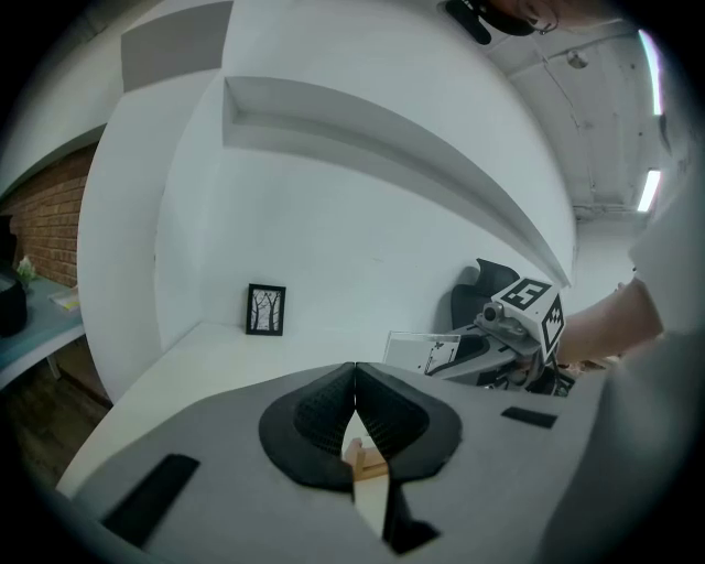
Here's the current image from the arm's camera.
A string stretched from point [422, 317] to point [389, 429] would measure 68.7 centimeters.
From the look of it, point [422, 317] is 68.9 centimeters from the camera.
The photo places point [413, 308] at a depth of 66.5 centimeters.
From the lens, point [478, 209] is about 71.5 centimeters away.
